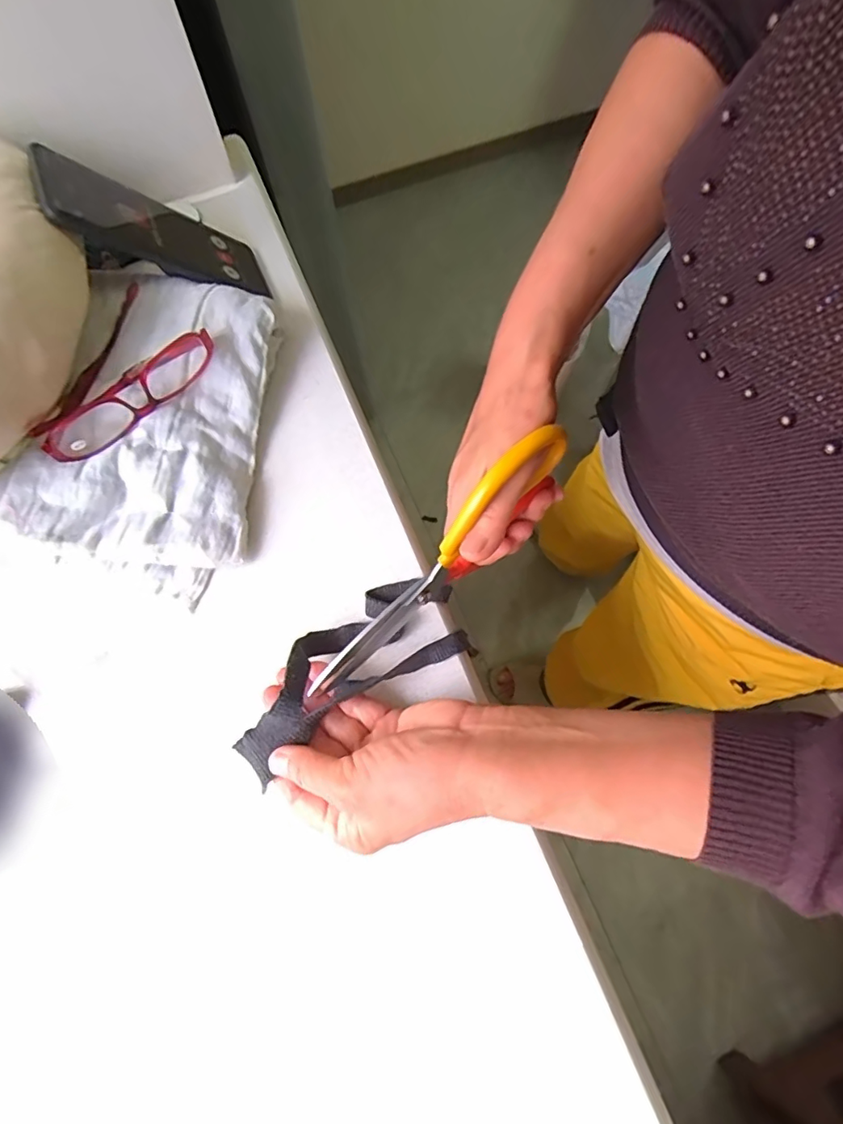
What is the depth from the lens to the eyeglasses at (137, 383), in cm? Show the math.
Edges: (137, 284), (33, 438)
Actual size across the view ≈ 12.8 cm
Size in pixels = √((137 - 33)² + (438 - 284)²) = 186 px
Focal length ≈ 530 px
Distance from the camera = focal length × actual size / size in pixels = 530 × 12.8 / 186 = 36.5 cm
